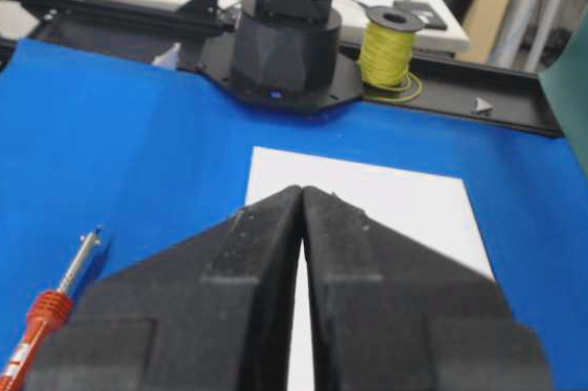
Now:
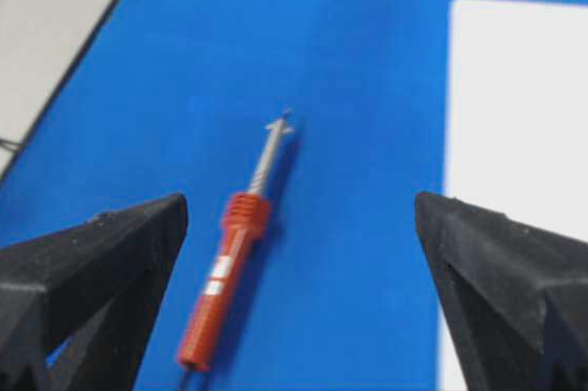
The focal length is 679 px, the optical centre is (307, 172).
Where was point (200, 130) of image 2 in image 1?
[14, 239]
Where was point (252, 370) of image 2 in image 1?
out of view
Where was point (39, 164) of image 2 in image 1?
out of view
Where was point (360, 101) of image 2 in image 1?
[167, 223]
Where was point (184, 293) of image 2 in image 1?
out of view
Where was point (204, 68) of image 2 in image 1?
[26, 186]
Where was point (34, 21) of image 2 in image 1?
out of view
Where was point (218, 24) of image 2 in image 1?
[44, 150]
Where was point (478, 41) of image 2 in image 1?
[272, 182]
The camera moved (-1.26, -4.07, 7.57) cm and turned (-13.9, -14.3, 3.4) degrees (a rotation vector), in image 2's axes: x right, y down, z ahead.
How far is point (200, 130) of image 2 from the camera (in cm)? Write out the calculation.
Same point in image 1: (14, 239)
Lens distortion: small
With the camera's turn undone = (14, 239) rotated by (13.9, 14.3, -3.4) degrees = (198, 85)
Shift in y = 85 - 130 = -45 px
Pixels from centre = 85 - 172 = -87 px
Depth = (focal length * move down - pixels from centre * move ahead) / shift = (679 * (-4.07) - (-87) * 7.57) / (-45) = (-2763.53 - (-658.59)) / (-45) = -2104.94 / (-45) = 46.8 cm
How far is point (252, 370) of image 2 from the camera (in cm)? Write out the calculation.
Same point in image 1: out of view, so can't triangulate
Estimated depth: about 35.3 cm
